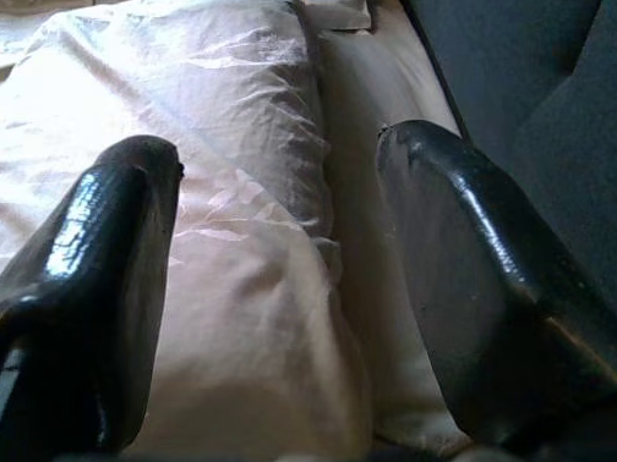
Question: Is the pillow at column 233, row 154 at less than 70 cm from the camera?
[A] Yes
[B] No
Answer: [A] Yes

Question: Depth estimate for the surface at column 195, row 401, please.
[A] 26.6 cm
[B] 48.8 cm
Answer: [A] 26.6 cm

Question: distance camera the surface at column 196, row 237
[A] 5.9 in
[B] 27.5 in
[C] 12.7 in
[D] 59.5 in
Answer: [C] 12.7 in

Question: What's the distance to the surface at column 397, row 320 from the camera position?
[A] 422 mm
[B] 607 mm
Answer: [A] 422 mm

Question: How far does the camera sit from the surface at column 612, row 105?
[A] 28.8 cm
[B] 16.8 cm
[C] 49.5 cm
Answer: [A] 28.8 cm

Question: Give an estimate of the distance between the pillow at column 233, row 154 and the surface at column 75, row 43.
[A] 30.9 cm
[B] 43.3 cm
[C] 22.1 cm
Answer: [A] 30.9 cm

